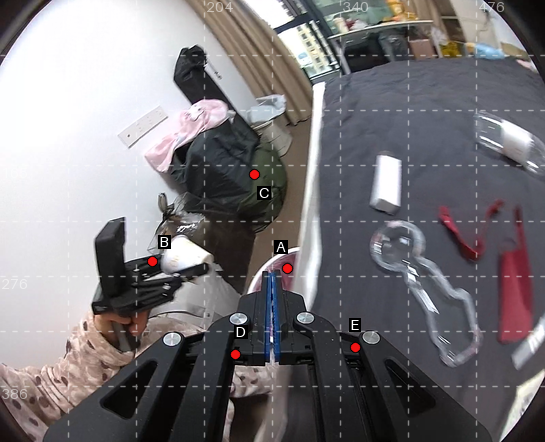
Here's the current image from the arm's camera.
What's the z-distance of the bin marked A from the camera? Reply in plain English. I'd estimate 59.9 centimetres.
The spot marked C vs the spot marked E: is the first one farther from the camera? yes
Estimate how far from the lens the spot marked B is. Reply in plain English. Roughly 29.3 centimetres.
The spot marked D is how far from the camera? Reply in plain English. Depth: 6.5 centimetres.
